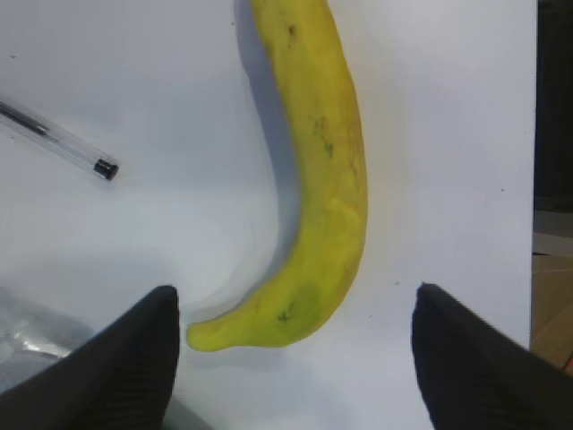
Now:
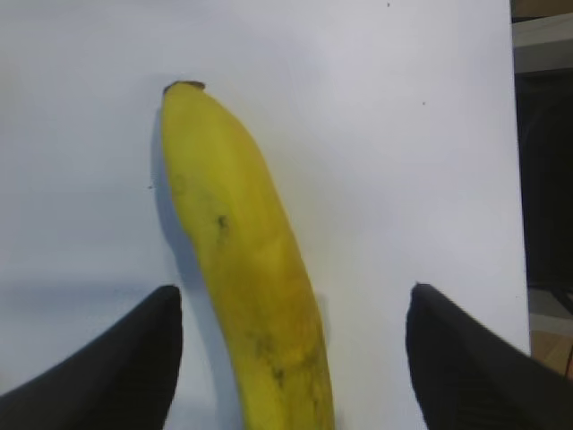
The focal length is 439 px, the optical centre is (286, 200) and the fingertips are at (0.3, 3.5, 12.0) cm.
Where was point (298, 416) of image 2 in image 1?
[342, 178]
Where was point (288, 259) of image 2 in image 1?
[340, 65]
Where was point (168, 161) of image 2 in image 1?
out of view
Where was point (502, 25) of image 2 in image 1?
out of view
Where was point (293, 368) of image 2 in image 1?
[340, 143]
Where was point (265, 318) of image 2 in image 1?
[321, 105]
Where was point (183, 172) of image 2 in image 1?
out of view
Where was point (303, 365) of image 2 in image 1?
[347, 141]
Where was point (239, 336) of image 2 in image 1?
[301, 118]
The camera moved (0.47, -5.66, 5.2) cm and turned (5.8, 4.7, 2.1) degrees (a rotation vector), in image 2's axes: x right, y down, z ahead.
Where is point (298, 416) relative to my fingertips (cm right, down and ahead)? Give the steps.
Match in image 1: (342, 178)
Lens distortion: small
Corrected for the turn = (342, 178) rotated by (-5.8, -4.7, -2.1) degrees = (306, 221)
Parallax in y = 221 − 416 = -195 px
Pixels from centre = 221 − 200 = 21 px
Depth = (focal length × move down − pixels from centre × move ahead) ÷ parallax = (439 × (-5.66) − 21 × 5.2) ÷ (-195) = (-2484.74 − 109.2) ÷ (-195) = -2593.94 ÷ (-195) = 13.3 cm
Right of the camera = (x − centre x) × depth ÷ focal length = (298 − 286) × 13.3 ÷ 439 = 0.4 cm
Down from the camera = (y − centre y) × depth ÷ focal length = (416 − 200) × 13.3 ÷ 439 = 6.5 cm
Offset = (right, down, depth) − fingertips = (0.4, 6.5, 13.3) − (0.3, 3.5, 12.0) = (0.1, 3.0, 1.3) cm
Between the fingers? no
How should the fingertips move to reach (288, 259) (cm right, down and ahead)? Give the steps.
Match in image 1: (340, 65)
Lens distortion: small
Corrected for the turn = (340, 65) rotated by (-5.8, -4.7, -2.1) degrees = (299, 112)
Parallax in y = 112 − 259 = -147 px
Pixels from centre = 112 − 200 = -88 px
Depth = (focal length × move down − pixels from centre × move ahead) ÷ parallax = (439 × (-5.66) − (-88) × 5.2) ÷ (-147) = (-2484.74 − (-457.6)) ÷ (-147) = -2027.14 ÷ (-147) = 13.8 cm
Right of the camera = (x − centre x) × depth ÷ focal length = (288 − 286) × 13.8 ÷ 439 = 0.1 cm
Down from the camera = (y − centre y) × depth ÷ focal length = (259 − 200) × 13.8 ÷ 439 = 1.9 cm
Offset = (right, down, depth) − fingertips = (0.1, 1.9, 13.8) − (0.3, 3.5, 12.0) = (-0.2, -1.6, 1.8) cm
Between the fingers? no
